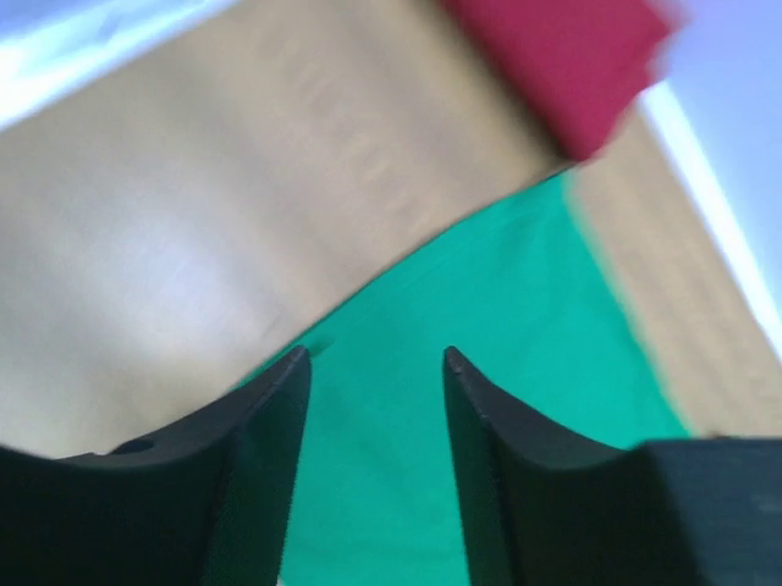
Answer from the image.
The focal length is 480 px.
<question>sideways move needed to align with the green cloth located at (508, 287)?
A: left 100 millimeters B: right 100 millimeters</question>
<answer>B</answer>
<question>How far must you still advance to be level with the green cloth located at (508, 287)?
A: 177 millimeters B: 360 millimeters</question>
<answer>A</answer>
